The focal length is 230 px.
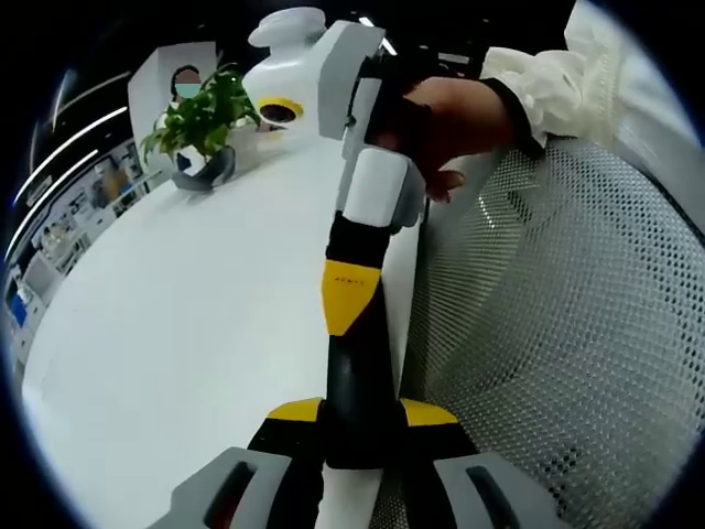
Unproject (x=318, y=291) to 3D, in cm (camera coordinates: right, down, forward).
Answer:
(-3.8, 0.8, 19.1)

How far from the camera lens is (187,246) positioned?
261 millimetres

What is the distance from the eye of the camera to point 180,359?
141mm

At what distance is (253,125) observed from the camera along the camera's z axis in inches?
18.09

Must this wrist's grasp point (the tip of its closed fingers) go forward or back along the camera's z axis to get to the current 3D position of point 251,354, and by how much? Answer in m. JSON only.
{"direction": "forward", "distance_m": 0.025}

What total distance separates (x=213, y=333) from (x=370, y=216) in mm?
163

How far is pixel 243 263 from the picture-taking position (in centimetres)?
22.3

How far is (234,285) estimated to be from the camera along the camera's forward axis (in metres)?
0.200

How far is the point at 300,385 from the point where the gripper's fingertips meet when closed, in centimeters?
4.2

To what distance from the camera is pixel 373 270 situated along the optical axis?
106 mm

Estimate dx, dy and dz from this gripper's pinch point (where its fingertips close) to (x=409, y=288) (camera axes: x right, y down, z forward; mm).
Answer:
(39, -46, 62)

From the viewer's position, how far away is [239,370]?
13.9 cm

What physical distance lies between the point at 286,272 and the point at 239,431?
14.4 centimetres

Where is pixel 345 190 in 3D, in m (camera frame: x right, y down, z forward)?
(-0.008, -0.037, 0.088)

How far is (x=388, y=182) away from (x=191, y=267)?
265mm

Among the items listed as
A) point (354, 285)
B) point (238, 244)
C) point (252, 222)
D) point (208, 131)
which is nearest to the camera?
point (354, 285)

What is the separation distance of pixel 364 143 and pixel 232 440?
0.570 ft

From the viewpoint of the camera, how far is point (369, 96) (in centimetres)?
6.9

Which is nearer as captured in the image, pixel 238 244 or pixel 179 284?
pixel 179 284

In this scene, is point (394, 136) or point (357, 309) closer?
point (394, 136)

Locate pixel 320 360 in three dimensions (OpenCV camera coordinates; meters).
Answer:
(-0.029, 0.052, 0.146)

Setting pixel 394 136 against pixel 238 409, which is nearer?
pixel 394 136

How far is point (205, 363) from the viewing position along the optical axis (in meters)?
0.142

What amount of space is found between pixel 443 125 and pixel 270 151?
2.390 feet

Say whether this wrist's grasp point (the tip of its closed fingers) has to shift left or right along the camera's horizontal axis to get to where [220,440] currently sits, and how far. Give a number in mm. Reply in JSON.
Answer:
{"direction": "left", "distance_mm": 89}

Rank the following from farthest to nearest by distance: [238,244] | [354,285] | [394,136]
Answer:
[238,244]
[354,285]
[394,136]

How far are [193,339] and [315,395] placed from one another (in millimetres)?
121
